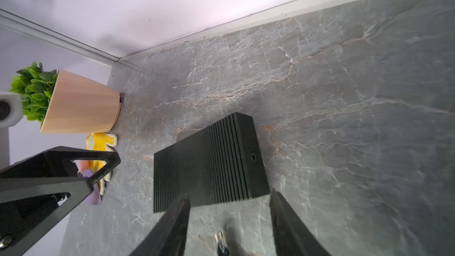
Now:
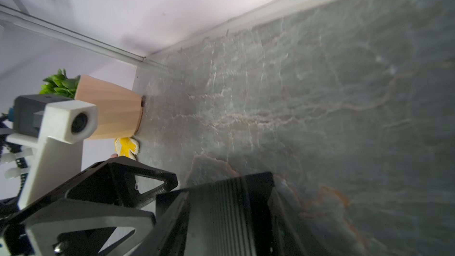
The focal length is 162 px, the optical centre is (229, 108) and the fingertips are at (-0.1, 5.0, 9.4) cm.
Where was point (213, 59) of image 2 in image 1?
[194, 57]
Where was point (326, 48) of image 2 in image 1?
[264, 49]
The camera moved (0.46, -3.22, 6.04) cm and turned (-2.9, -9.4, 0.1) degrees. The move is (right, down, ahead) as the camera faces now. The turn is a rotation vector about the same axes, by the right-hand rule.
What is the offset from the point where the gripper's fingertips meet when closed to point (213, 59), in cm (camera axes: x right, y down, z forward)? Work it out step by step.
Match in image 1: (194, 57)
Lens distortion: small, but non-square pixels can throw off triangulation
Estimated depth ≈ 19.3 cm
Right of the camera ≈ -1.9 cm
Down from the camera ≈ -5.5 cm
Offset = (right, down, depth) - fingertips = (-1.9, -5.5, 19.3) - (-0.1, 5.0, 9.4) = (-1.8, -10.5, 9.9) cm
Between the fingers? no
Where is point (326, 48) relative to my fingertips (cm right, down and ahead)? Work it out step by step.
Match in image 1: (264, 49)
Lens distortion: small
Corrected for the turn = (264, 49) rotated by (2.9, 9.4, -0.1) degrees = (294, 36)
Shift in x = 294 - 326 = -32 px
Pixels from centre = 294 - 229 = 65 px
Depth = (focal length · move right - pixels from centre · move ahead) / shift = (162 · 0.46 - 65 · 6.04) / (-32) = (74.52 - 392.6) / (-32) = -318.08 / (-32) = 9.9 cm
Right of the camera ≈ 5.9 cm
Down from the camera ≈ -3.4 cm
Offset = (right, down, depth) - fingertips = (5.9, -3.4, 9.9) - (-0.1, 5.0, 9.4) = (6.0, -8.4, 0.5) cm
Between the fingers? no
